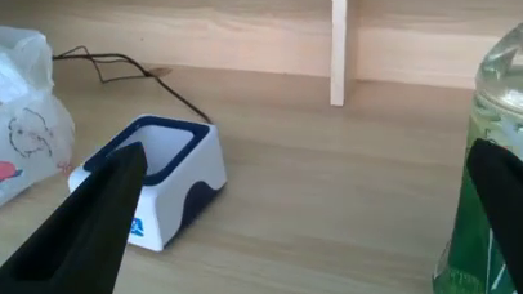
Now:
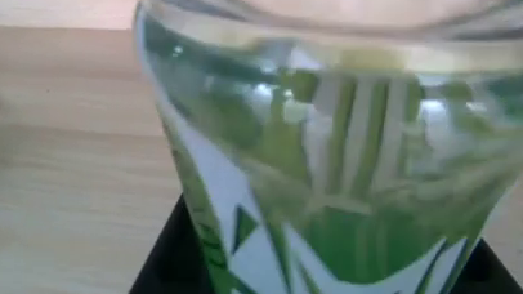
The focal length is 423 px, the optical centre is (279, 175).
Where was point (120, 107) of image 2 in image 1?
[300, 130]
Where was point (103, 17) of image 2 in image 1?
[266, 63]
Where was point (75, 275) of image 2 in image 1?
[310, 226]
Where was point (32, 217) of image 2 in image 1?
[270, 194]
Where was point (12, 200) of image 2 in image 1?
[252, 183]
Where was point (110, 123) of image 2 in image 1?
[296, 140]
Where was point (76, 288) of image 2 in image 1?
[313, 233]
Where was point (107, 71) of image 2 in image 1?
[280, 104]
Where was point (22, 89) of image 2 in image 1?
[224, 114]
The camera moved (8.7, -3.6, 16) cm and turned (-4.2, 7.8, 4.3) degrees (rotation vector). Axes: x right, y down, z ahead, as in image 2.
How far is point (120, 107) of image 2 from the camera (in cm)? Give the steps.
Same point in image 1: (300, 130)
Lens distortion: small
With the camera's turn undone = (300, 130) rotated by (4.2, -7.8, -4.3) degrees = (238, 99)
Disparity in x = 238 - 120 = 118 px
Pixels from centre = 238 - 279 = -41 px
Depth = (focal length * move right - pixels from centre * move ahead) / disparity = (423 * 8.7 - (-41) * 16) / 118 = (3680.1 - (-656)) / 118 = 4336.1 / 118 = 36.7 cm
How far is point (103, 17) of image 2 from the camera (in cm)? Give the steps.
Same point in image 1: (266, 63)
Lens distortion: small
With the camera's turn undone = (266, 63) rotated by (4.2, -7.8, -4.3) degrees = (197, 31)
Disparity in x = 197 - 103 = 94 px
Pixels from centre = 197 - 279 = -82 px
Depth = (focal length * move right - pixels from centre * move ahead) / disparity = (423 * 8.7 - (-82) * 16) / 94 = (3680.1 - (-1312)) / 94 = 4992.1 / 94 = 53.1 cm
